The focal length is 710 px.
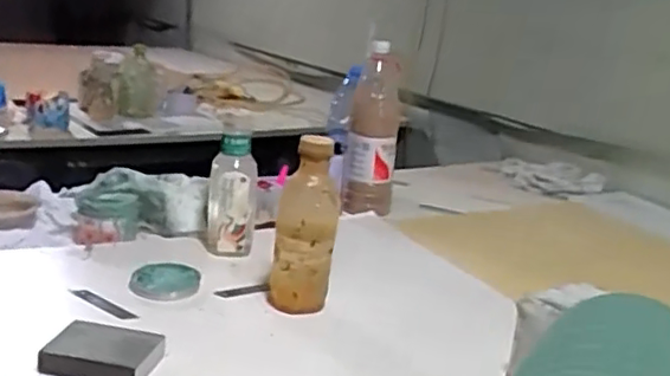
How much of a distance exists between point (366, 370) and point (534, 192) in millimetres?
866

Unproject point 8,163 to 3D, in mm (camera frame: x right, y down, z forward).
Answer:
(-710, -53, 1545)

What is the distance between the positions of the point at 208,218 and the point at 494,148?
1.000 m

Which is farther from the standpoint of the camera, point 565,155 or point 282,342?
point 565,155

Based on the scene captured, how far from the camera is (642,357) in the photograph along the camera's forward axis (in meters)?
0.540

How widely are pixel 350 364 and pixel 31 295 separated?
41.9 cm

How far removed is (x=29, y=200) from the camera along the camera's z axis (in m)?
1.095

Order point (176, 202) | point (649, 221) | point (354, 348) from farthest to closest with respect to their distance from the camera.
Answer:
1. point (649, 221)
2. point (176, 202)
3. point (354, 348)

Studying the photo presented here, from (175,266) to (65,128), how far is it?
87.1cm

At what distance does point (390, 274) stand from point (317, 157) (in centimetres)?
22.6

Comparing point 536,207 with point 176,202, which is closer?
point 176,202

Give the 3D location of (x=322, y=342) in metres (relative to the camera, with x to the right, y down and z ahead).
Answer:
(-0.014, 0.170, 0.781)

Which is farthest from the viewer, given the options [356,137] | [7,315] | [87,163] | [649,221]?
[87,163]

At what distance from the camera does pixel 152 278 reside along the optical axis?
85.4cm

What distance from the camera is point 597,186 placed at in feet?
4.834

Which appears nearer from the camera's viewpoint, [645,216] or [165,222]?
[165,222]

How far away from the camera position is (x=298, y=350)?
764 mm

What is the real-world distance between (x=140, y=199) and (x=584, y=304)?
0.658 meters

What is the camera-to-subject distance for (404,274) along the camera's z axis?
3.054 feet

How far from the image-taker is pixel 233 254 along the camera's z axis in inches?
38.43

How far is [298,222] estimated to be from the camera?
2.632 feet

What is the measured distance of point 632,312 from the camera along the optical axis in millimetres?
598

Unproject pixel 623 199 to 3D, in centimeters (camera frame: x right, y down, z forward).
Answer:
(60.2, 2.3, 148.1)
